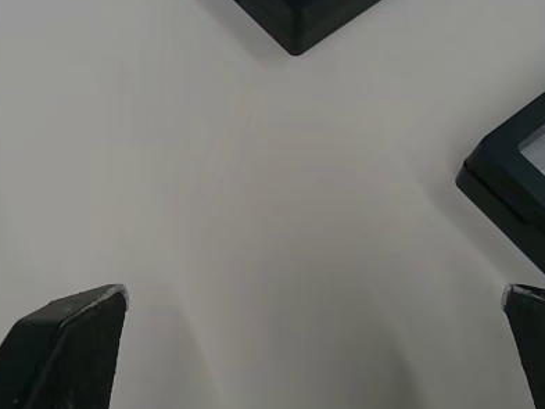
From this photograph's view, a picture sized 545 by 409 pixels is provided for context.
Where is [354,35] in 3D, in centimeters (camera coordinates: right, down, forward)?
(2.4, -5.0, 16.7)

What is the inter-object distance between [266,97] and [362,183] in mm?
38

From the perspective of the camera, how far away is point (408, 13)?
170mm

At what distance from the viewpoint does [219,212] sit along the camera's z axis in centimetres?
14.1

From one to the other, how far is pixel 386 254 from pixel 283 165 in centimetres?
3.6

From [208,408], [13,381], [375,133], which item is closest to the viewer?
[13,381]

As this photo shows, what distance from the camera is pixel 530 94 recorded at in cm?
15.3

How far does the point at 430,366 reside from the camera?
12.1 centimetres

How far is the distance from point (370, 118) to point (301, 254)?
4.5cm

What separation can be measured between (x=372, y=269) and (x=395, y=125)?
4.3cm

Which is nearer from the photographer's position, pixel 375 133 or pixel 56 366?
pixel 56 366

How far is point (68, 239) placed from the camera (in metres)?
0.139

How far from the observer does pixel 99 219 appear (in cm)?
14.1

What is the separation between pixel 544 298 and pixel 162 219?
3.55 inches

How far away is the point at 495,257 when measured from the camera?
0.134 meters

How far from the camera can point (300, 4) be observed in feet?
0.483

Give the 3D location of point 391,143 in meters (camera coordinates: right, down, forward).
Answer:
(0.032, -0.016, 0.149)

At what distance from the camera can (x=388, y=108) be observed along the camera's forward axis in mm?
155

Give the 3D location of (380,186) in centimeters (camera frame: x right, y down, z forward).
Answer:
(2.8, -0.5, 14.3)

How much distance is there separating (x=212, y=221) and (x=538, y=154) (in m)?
0.084

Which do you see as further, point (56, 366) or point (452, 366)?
point (452, 366)

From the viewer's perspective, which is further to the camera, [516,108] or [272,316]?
[516,108]

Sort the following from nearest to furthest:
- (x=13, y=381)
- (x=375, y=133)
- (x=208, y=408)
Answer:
1. (x=13, y=381)
2. (x=208, y=408)
3. (x=375, y=133)
